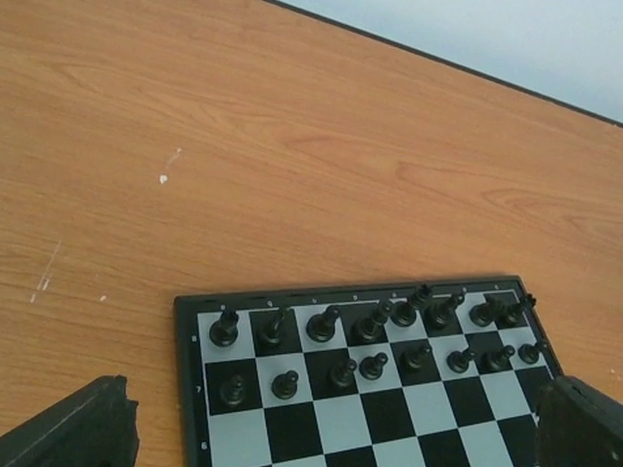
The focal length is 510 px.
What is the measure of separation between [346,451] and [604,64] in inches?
22.84

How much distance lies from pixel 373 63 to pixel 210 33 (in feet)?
0.59

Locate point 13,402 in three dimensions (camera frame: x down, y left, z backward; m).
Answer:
(0.093, 0.163, -0.286)

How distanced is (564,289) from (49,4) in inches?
21.16

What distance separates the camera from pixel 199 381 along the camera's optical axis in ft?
1.00

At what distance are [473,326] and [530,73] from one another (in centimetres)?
41.6

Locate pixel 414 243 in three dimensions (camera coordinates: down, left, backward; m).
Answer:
(0.009, -0.087, -0.433)

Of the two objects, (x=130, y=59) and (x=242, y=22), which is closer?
(x=130, y=59)

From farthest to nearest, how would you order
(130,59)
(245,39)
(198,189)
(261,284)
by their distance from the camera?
(245,39)
(130,59)
(198,189)
(261,284)

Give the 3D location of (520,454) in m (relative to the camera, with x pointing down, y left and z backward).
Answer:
(0.147, -0.139, -0.335)

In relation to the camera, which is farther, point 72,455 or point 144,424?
point 144,424

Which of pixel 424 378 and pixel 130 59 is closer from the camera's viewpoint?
pixel 424 378

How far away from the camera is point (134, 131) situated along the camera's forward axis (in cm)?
41.5

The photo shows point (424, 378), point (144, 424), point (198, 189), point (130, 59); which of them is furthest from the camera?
point (130, 59)

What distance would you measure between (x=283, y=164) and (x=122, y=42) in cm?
19.0

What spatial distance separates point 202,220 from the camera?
0.39 metres

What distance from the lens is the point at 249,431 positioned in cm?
29.7

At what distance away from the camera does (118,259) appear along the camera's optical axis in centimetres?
35.1

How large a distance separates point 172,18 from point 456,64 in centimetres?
35.2

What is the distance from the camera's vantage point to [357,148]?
47.9 cm

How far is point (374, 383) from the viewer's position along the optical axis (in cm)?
33.4

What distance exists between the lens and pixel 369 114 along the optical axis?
51.1 centimetres

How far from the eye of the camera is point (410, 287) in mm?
388
